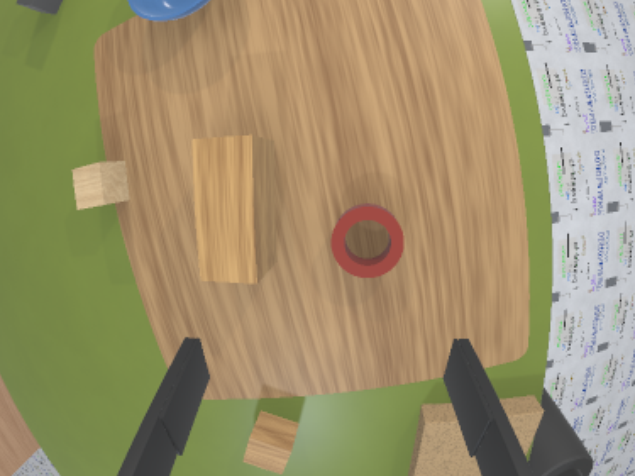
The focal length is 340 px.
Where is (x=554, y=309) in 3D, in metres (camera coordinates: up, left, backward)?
(-0.233, -0.775, -0.924)

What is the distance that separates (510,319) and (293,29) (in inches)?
11.28

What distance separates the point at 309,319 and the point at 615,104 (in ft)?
3.919

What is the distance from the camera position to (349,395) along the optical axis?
28.2 centimetres

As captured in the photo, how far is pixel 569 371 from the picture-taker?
0.960 metres

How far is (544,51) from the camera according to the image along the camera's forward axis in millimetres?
767

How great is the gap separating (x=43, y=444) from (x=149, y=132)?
600mm

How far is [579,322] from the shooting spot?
3.017ft

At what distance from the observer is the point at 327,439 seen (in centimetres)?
29.7

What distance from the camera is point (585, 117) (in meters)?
0.788

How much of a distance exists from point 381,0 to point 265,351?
0.298 meters

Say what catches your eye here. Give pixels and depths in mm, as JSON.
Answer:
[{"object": "box", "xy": [449, 461], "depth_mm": 256}, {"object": "cube", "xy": [100, 183], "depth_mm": 233}, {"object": "block", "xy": [234, 207], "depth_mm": 205}]

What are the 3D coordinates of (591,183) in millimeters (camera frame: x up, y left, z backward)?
(171, -856, -827)

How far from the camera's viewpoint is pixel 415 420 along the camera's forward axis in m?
0.280

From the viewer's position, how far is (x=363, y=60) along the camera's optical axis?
224 mm
